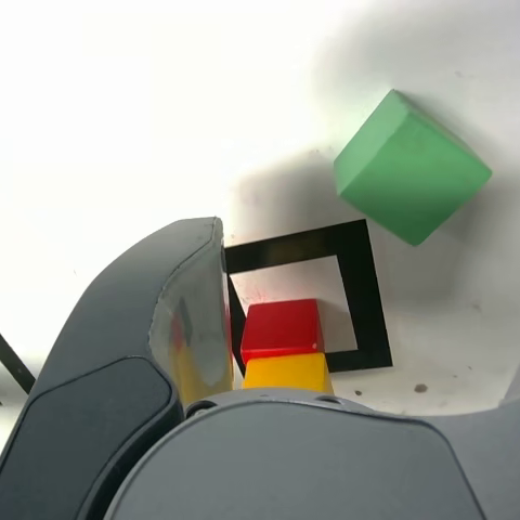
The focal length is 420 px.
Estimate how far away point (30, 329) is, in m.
0.307
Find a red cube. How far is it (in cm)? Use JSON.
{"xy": [280, 327], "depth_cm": 23.2}
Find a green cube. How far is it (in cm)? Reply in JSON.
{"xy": [402, 170], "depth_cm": 15.6}
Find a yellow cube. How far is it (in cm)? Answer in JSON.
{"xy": [303, 371], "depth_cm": 21.0}
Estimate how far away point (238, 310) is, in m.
0.262
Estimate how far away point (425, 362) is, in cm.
25.7
